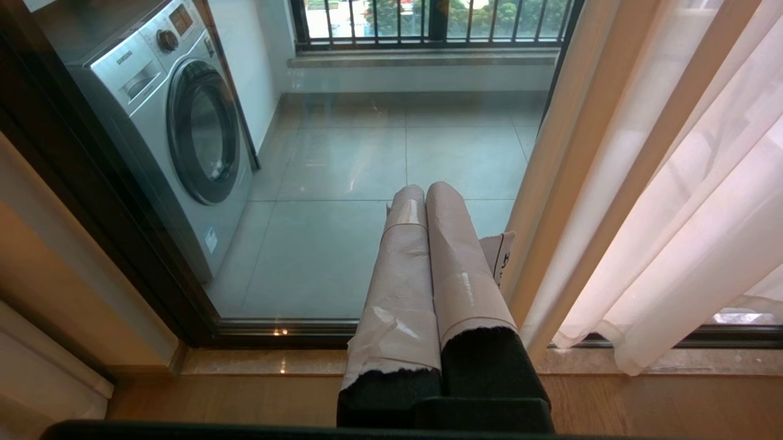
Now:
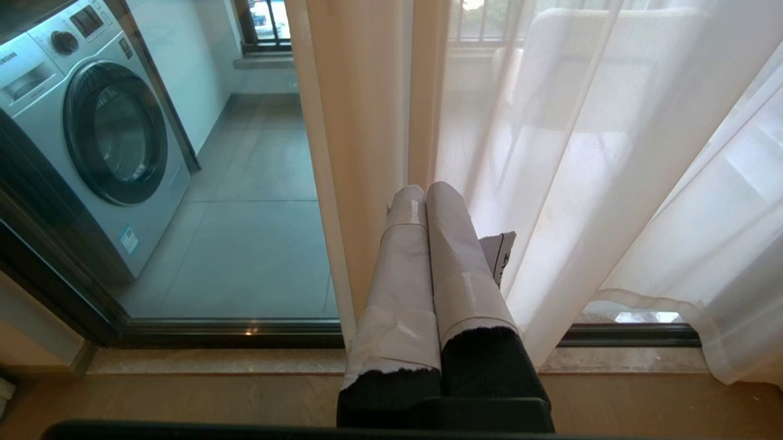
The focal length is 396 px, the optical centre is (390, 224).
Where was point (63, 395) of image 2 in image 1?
[160, 394]
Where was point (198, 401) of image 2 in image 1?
[296, 402]
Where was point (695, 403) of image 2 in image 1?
out of view
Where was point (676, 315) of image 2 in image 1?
[770, 317]
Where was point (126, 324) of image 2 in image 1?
[217, 324]
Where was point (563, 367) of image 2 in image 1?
[662, 368]
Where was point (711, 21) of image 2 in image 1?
out of view
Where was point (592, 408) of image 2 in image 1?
[697, 411]
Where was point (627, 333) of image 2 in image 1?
[724, 335]
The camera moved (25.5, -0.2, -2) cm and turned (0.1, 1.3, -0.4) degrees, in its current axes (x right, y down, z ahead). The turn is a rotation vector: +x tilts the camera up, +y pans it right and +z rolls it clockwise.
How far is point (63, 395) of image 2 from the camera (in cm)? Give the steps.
Same point in image 1: (160, 394)
Lens distortion: small
With the camera's turn undone = (160, 394) rotated by (-0.1, -1.3, 0.4) degrees = (146, 395)
Disparity in x = 146 - 63 = 83 px
Pixels from centre = 146 - 390 = -244 px
Depth = (focal length · move right - pixels from centre · move ahead) / disparity = (396 · 25.5 - (-244) · (-2)) / 83 = (10098 - 488) / 83 = 9610 / 83 = 115.8 cm
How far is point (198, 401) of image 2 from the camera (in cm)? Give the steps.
Same point in image 1: (296, 402)
Lens distortion: small
With the camera's turn undone = (296, 402) rotated by (-0.1, -1.3, 0.4) degrees = (285, 403)
Disparity in x = 285 - 198 = 87 px
Pixels from centre = 285 - 390 = -105 px
Depth = (focal length · move right - pixels from centre · move ahead) / disparity = (396 · 25.5 - (-105) · (-2)) / 87 = (10098 - 210) / 87 = 9888 / 87 = 113.7 cm
